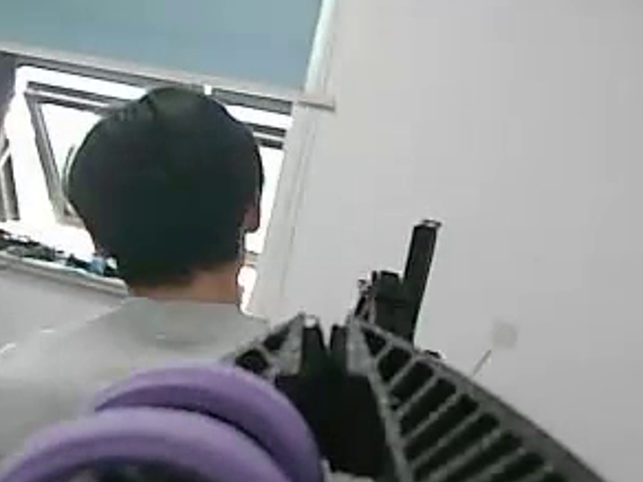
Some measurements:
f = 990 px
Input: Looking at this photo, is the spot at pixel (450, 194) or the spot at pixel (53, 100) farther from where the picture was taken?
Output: The spot at pixel (53, 100)
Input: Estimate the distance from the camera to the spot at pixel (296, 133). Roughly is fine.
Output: 234 cm
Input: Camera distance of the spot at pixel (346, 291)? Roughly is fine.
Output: 226 cm
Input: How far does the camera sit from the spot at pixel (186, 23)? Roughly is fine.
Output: 249 cm
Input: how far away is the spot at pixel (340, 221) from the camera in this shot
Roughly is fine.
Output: 229 cm
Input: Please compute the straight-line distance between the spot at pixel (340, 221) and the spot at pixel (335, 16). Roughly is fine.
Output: 49 cm
